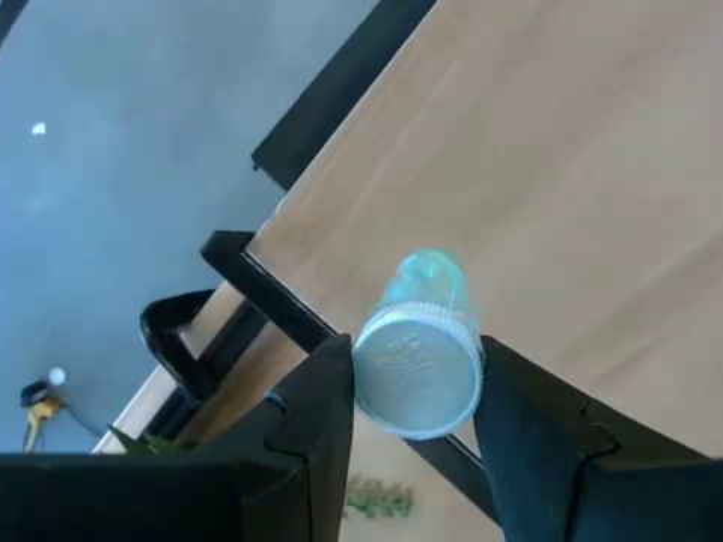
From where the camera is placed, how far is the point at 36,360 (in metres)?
1.36

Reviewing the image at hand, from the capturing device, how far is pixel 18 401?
137.5 centimetres

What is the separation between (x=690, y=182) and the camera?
16.9 centimetres

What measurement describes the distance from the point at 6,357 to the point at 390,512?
1.45 meters

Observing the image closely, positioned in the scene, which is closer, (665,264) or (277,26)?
(665,264)

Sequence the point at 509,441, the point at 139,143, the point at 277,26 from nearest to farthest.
the point at 509,441, the point at 277,26, the point at 139,143

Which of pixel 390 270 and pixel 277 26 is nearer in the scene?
pixel 390 270

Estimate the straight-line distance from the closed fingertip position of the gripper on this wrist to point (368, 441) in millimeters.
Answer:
266

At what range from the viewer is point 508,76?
18.0 centimetres

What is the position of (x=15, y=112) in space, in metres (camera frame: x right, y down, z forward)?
(-0.944, -0.435, 1.351)

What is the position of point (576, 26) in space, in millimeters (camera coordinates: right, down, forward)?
(78, -89, 174)

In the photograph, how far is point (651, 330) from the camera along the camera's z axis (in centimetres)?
17.5

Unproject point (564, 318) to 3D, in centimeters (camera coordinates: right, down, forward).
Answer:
(7.6, 1.8, 18.1)

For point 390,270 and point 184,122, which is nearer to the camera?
point 390,270

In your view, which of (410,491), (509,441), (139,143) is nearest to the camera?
(509,441)

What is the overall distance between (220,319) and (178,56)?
109.6 centimetres

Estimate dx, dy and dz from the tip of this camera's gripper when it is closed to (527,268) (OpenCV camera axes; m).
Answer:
(0.050, -0.021, 0.073)

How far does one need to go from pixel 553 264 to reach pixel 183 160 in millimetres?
1213

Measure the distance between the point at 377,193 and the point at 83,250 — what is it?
1348 millimetres

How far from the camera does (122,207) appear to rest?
1.28 m

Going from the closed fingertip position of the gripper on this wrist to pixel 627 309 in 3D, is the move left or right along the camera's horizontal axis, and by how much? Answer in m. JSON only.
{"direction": "right", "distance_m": 0.085}

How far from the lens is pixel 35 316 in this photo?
1.35 meters

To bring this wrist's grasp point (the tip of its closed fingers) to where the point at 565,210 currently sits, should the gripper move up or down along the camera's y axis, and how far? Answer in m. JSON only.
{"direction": "up", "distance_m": 0.043}

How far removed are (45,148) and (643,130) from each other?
1526 mm

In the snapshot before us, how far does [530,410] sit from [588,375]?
12.5 cm

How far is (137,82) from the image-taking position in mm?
1260

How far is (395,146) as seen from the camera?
19.0 cm
